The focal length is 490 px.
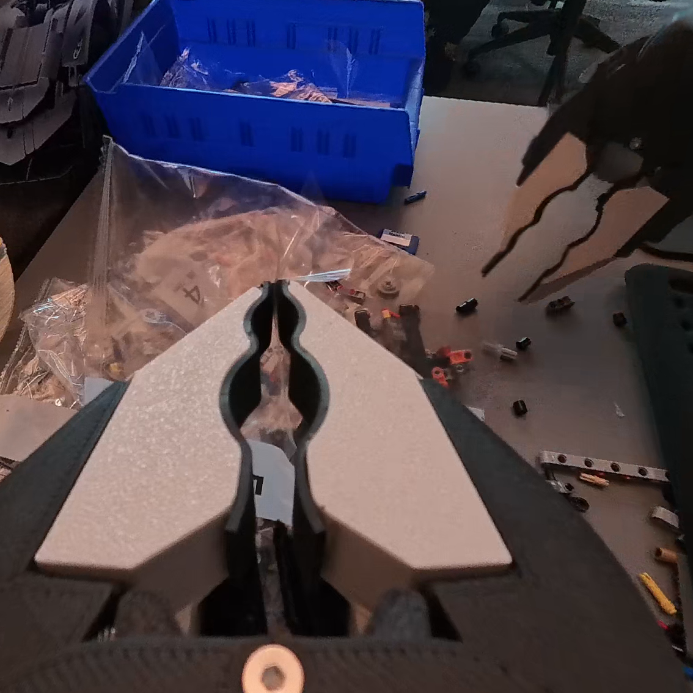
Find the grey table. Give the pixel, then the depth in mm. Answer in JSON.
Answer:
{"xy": [567, 392], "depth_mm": 379}

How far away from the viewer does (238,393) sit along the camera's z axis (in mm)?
98

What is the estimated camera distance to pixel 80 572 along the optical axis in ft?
0.194

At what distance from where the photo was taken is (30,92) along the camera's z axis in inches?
14.52

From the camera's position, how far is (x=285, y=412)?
333 millimetres

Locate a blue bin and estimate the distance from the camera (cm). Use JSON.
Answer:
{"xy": [262, 132], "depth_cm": 42.0}

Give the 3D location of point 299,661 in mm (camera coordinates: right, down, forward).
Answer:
(-5, 32, 51)

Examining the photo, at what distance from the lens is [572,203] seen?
50.5 cm

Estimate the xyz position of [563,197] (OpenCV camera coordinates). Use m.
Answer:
(0.201, -0.143, 0.508)

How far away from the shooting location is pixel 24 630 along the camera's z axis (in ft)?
0.172

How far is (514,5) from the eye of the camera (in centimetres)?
241.4

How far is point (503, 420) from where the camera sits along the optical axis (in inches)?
14.18
